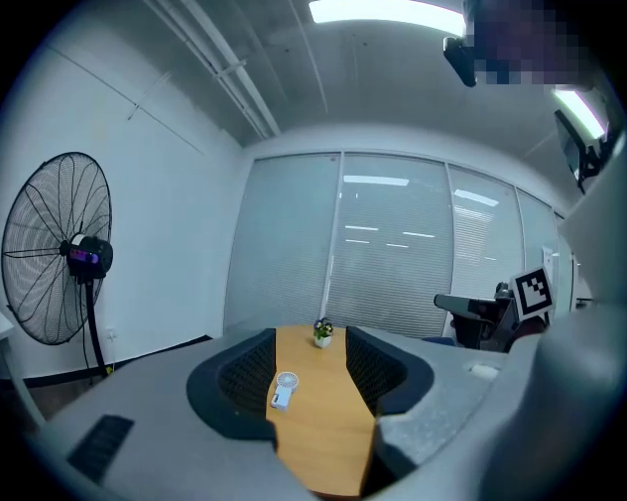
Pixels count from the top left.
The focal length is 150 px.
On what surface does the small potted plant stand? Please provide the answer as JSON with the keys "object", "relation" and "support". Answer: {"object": "small potted plant", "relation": "on", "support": "wooden tabletop"}
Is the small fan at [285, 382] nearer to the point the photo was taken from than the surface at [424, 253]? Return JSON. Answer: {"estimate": true}
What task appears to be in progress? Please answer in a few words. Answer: Possibly reaching for a tabletop object.
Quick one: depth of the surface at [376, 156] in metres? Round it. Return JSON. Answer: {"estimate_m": 1.4}
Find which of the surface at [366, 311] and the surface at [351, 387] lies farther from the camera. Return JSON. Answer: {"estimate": "surface at [366, 311]"}
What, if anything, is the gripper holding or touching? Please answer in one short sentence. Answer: The gripper does not appear to be holding anything, as its jaws are open.
